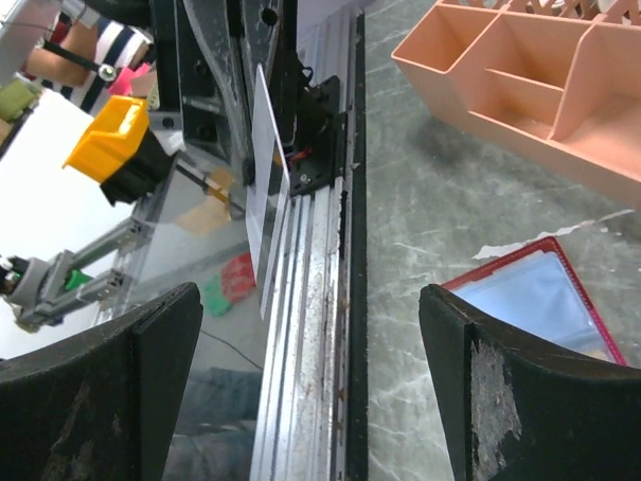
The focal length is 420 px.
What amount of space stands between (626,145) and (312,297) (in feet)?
0.96

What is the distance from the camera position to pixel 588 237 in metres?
0.28

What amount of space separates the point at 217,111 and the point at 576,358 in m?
0.19

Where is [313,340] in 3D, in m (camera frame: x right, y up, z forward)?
(-0.007, -0.096, 0.402)

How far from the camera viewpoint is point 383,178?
44.8 cm

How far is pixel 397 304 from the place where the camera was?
361 millimetres

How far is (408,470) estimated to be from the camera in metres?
0.29

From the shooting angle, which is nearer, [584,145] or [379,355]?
[584,145]

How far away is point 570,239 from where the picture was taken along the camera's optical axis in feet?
0.96

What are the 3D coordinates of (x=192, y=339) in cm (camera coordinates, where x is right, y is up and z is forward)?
(-4.2, -3.2, 13.5)

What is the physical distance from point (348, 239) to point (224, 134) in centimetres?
25.5

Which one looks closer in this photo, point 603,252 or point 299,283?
point 603,252

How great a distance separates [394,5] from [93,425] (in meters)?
0.67

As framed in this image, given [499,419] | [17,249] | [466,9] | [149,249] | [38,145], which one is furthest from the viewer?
[38,145]

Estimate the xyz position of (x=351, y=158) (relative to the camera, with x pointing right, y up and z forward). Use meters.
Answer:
(0.037, 0.099, 0.503)

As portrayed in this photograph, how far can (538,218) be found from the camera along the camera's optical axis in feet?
1.03

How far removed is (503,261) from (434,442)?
0.14 m

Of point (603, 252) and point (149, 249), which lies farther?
point (149, 249)

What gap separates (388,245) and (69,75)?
144.1 centimetres

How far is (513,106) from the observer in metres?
0.35

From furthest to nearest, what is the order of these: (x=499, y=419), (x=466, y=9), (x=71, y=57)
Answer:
1. (x=71, y=57)
2. (x=466, y=9)
3. (x=499, y=419)

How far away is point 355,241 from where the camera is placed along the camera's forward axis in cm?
43.4

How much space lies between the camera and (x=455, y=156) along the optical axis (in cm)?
39.7
